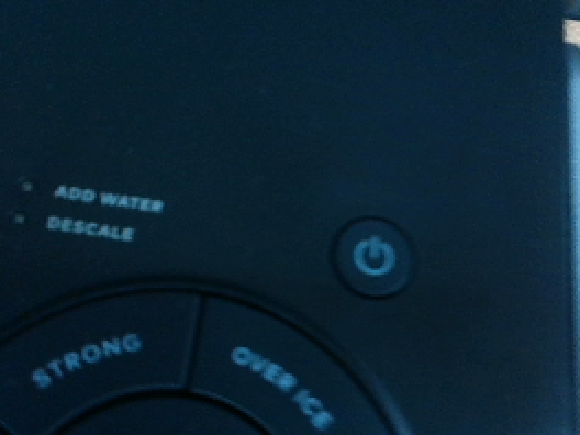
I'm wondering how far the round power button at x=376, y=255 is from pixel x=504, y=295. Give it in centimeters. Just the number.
2.0
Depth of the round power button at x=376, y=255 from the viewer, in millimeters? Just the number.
98
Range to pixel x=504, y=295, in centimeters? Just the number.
9.8
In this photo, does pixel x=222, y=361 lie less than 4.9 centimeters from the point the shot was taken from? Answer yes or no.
No.
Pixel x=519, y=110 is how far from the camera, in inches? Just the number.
4.3
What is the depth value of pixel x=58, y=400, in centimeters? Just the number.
8.7
